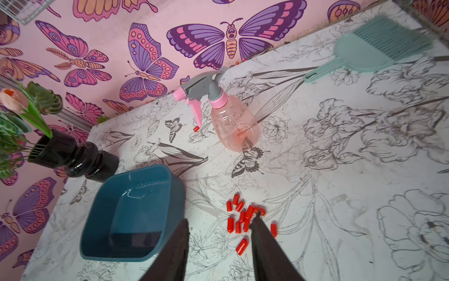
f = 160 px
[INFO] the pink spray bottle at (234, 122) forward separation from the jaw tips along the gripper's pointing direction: 199 mm.
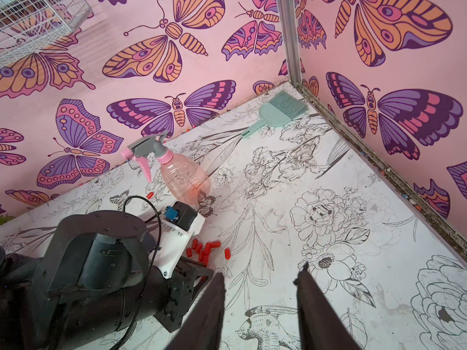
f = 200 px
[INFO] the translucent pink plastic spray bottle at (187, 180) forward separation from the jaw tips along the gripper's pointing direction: 303 mm.
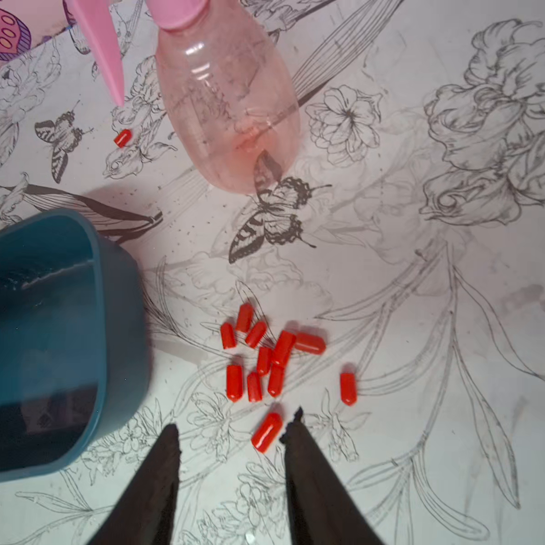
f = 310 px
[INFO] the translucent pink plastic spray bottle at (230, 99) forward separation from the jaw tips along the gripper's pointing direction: 128 mm.
